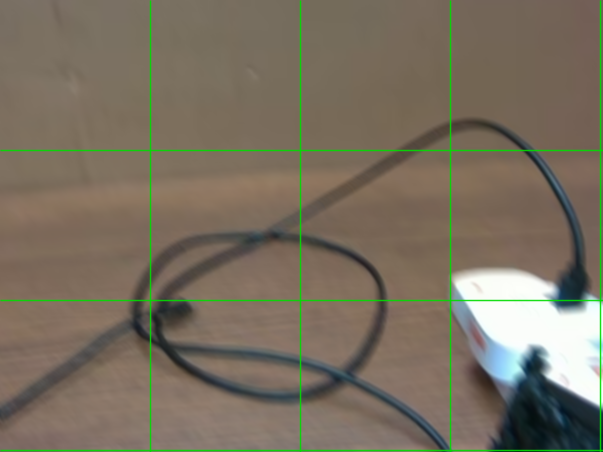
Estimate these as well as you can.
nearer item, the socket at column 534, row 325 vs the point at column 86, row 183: The socket at column 534, row 325.
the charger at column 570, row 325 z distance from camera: 311 millimeters.
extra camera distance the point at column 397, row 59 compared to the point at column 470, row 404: 251 millimeters.
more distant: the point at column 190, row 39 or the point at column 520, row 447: The point at column 190, row 39.
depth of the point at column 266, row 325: 398 millimeters.
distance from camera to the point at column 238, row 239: 503 millimeters.
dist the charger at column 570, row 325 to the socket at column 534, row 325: 17 millimeters.
